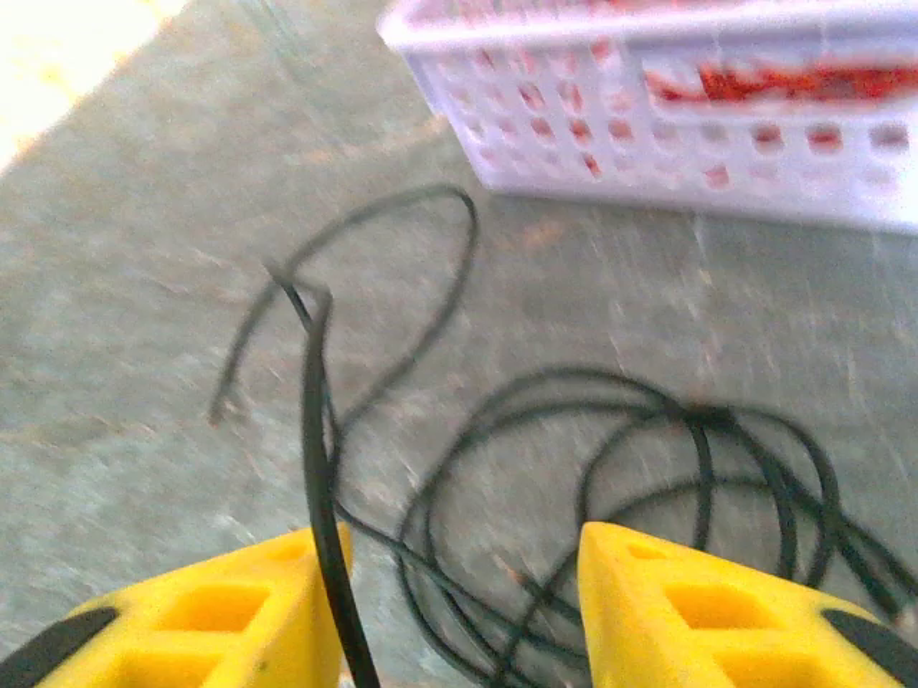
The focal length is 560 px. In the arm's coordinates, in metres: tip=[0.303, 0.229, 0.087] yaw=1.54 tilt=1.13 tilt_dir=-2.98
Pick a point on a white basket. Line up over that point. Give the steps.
White basket: at (550, 103)
Spot straight below the gripper: (565, 624)
Offset right in the picture ~ 0.023 m (as if seen from straight overhead; perspective puts the point's pixel left of the landing spot)
Offset up in the picture ~ 0.148 m
Picture right, in the arm's axes = (cos(yaw), sin(yaw)) = (cos(1.54), sin(1.54)) = (0.031, 1.000)
Picture up, in the arm's axes = (-sin(yaw), cos(yaw)) = (-1.000, 0.031)
Move = offset right * picture right + offset up * picture up = 0.023 * (0.031, 1.000) + 0.148 * (-1.000, 0.031) = (-0.147, 0.028) m
Goal = tip + move = (0.303, 0.229) + (-0.147, 0.028) = (0.156, 0.257) m
Length of the move = sqrt((-0.147)**2 + 0.028**2) = 0.150 m
Lined up before the move (within 0.02 m)? 0.150 >= 0.02, so no
